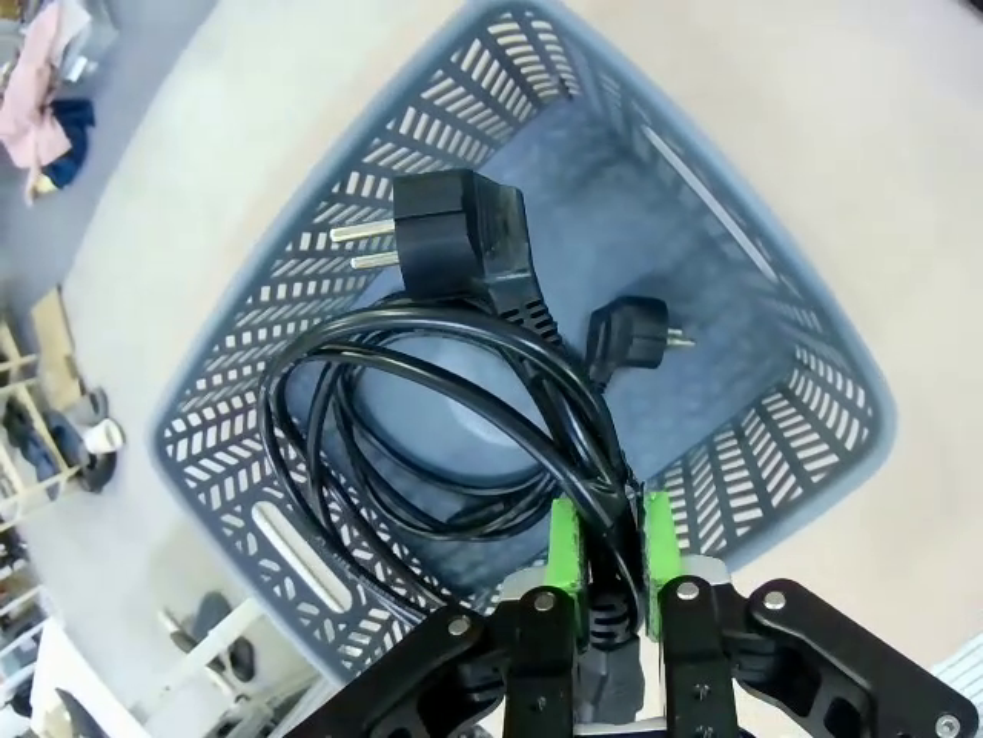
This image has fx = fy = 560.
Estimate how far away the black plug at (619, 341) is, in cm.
28.9
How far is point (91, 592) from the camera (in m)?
2.26
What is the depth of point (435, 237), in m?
0.12
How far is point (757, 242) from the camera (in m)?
0.18
